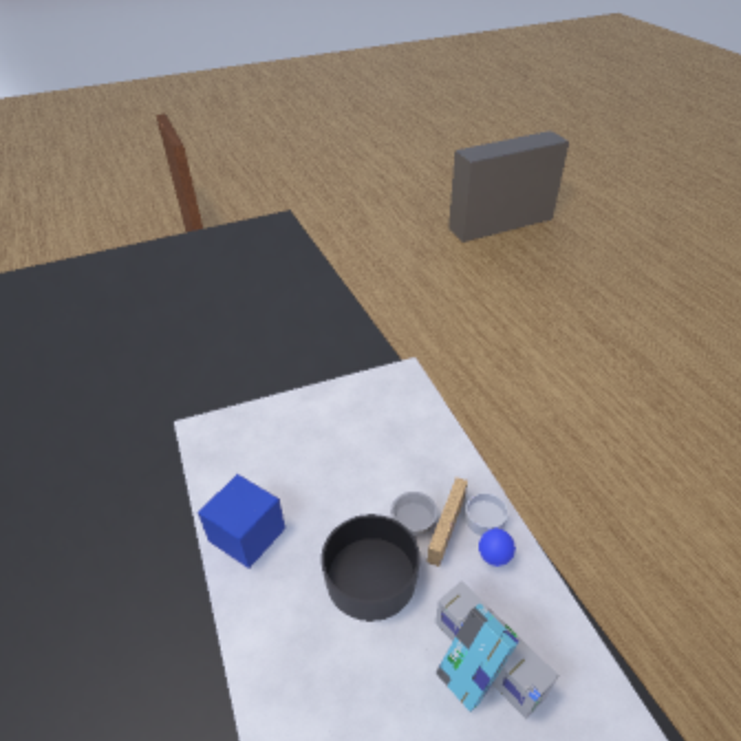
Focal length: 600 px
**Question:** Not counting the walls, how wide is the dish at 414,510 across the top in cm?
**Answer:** 4.7 centimetres

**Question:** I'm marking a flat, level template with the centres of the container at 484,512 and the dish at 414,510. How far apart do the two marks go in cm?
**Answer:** 8.4 centimetres

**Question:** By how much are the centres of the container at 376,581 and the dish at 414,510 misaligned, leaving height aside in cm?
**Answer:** 8.8 centimetres

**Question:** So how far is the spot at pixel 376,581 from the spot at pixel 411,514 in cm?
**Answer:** 9.2 centimetres

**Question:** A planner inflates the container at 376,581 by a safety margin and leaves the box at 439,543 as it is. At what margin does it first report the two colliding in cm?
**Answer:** 1.3 centimetres

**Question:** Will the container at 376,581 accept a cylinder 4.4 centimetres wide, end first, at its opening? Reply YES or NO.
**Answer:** YES

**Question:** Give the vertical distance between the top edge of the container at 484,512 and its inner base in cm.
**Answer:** 1.4 centimetres

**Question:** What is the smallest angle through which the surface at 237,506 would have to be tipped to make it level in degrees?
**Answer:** 0 degrees

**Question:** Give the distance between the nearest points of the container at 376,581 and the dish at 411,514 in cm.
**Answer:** 1.1 centimetres

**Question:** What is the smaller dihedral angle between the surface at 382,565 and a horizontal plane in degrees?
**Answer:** 0 degrees

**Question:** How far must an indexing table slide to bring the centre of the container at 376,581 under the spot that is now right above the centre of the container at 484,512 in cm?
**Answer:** 15.2 centimetres

